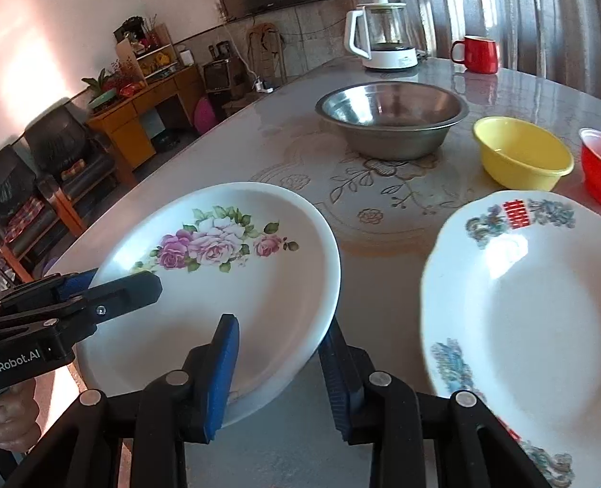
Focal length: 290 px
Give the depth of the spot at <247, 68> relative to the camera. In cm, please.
Looks like 215.8cm.
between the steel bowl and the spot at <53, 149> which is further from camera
The spot at <53, 149> is further away.
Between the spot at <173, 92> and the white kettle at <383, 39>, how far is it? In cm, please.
~250.8cm
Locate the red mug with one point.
<477, 52>
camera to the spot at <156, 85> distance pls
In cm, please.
Somewhere near 219.5cm.
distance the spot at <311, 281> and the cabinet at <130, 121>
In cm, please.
About 272.2cm, straight-line.
